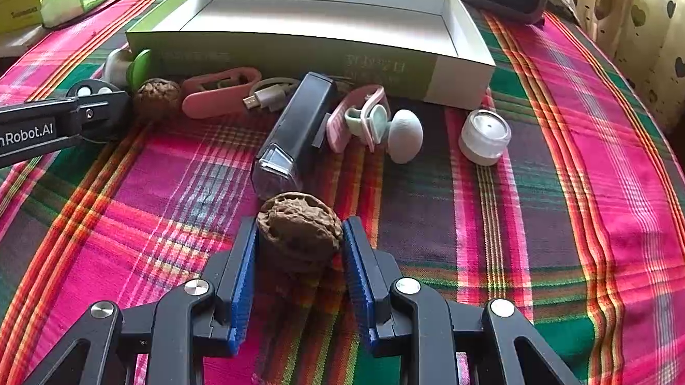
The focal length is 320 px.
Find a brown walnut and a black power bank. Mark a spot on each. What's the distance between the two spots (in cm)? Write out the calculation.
Brown walnut: pixel (300, 229), depth ≈ 10.3 cm
Black power bank: pixel (295, 131), depth ≈ 13.6 cm
Difference in the image plane ≈ 3.4 cm
Depth difference = 13.6 − 10.3 = 3.3 cm
Distance = √(difference in the image plane² + depth difference²) = √(3.4² + 3.3²) = 4.7 cm
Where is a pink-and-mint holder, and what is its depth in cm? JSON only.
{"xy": [365, 115], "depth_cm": 14.1}
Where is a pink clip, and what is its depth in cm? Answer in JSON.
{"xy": [218, 97], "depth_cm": 17.1}
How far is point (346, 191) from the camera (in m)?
0.143
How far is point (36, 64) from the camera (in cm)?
25.5
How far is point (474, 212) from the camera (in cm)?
13.1
